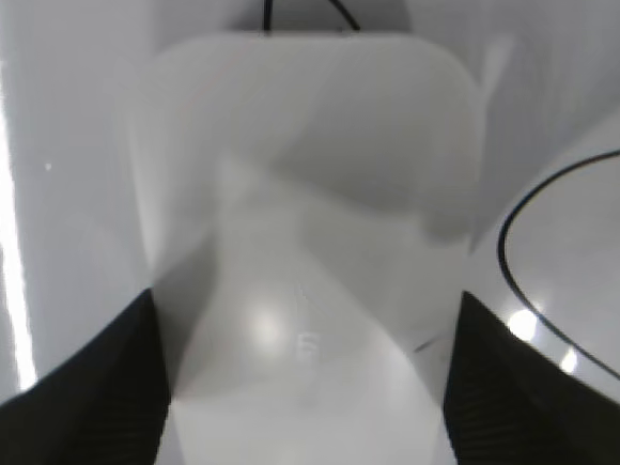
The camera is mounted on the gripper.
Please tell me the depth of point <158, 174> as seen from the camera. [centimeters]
approximately 9.7 centimeters
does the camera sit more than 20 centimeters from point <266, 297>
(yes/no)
no
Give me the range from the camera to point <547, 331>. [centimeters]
approximately 15.2 centimeters
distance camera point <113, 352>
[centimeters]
approximately 9.0 centimeters
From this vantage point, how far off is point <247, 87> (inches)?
approximately 3.6 inches
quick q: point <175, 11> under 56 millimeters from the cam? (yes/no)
no
